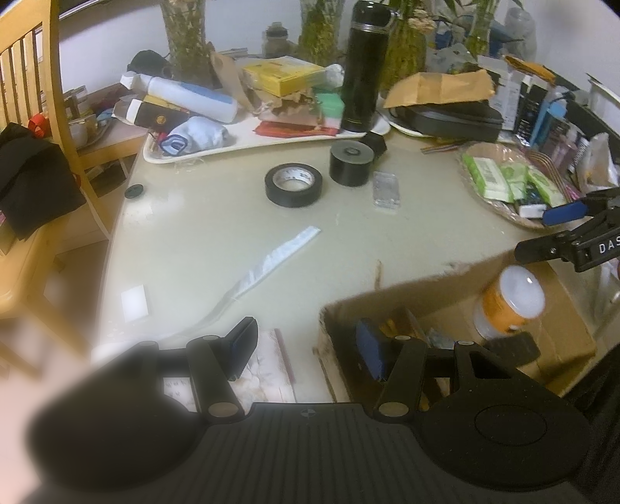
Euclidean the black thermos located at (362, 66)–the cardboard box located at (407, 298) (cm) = 38
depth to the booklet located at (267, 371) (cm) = 22
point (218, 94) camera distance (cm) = 44
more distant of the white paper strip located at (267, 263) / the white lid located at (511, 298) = white paper strip
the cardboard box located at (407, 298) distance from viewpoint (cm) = 21
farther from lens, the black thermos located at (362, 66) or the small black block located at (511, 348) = black thermos
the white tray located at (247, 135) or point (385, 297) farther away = white tray located at (247, 135)
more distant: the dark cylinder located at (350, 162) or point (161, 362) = dark cylinder located at (350, 162)
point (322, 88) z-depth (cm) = 43
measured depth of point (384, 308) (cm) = 20
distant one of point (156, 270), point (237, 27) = point (237, 27)
